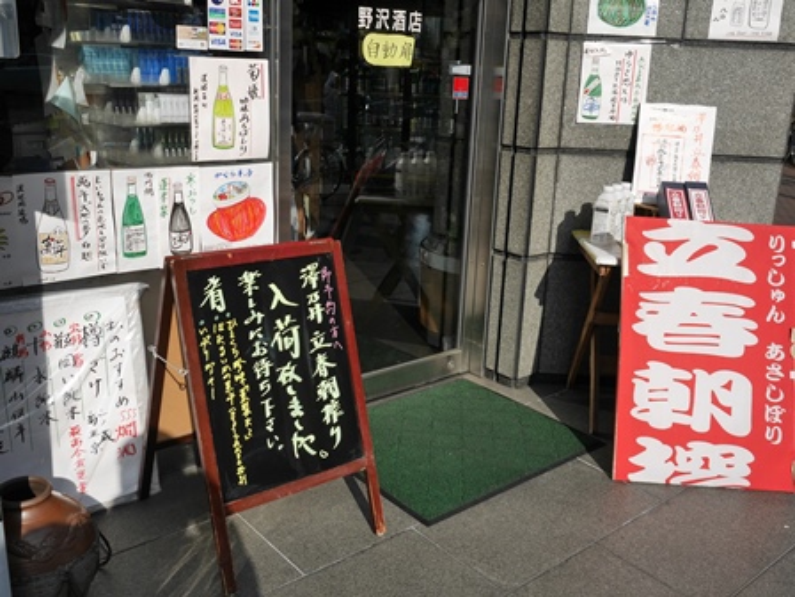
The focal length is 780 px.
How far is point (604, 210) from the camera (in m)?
3.049
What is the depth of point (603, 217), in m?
3.049
